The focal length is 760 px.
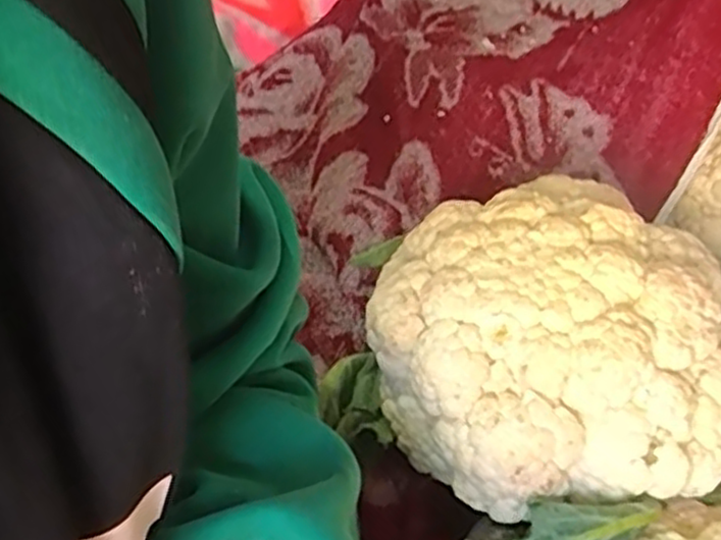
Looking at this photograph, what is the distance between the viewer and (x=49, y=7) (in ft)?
0.52

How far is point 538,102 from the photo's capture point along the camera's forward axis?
1.663 feet

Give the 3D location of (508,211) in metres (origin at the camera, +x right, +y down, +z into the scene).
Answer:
(0.074, -0.029, 0.381)

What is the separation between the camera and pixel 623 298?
33.9 cm

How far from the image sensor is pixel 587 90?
0.50 meters

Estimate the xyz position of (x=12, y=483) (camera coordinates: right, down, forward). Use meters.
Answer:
(-0.071, 0.044, 0.157)

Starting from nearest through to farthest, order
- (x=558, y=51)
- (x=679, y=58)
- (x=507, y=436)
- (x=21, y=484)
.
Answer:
(x=21, y=484) → (x=507, y=436) → (x=679, y=58) → (x=558, y=51)

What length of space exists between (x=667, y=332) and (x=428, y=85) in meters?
0.26

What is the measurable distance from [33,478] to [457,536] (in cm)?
28.1

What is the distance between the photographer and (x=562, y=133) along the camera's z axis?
49.8 cm

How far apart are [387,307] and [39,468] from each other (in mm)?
223

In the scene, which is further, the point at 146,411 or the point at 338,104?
the point at 338,104

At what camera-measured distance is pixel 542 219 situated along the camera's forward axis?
0.37 m

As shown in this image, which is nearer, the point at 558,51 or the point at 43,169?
the point at 43,169

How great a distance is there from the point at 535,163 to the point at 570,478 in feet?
0.74

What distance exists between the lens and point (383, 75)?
56.0 cm

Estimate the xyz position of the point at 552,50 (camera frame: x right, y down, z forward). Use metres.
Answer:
(0.134, -0.153, 0.531)

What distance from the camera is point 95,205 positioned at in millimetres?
168

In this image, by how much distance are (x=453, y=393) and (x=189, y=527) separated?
0.15 metres

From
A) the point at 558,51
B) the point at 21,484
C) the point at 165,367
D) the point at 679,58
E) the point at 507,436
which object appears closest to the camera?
the point at 21,484

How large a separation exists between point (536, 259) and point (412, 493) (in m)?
0.15

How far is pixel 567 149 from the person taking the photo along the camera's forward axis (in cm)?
49.3
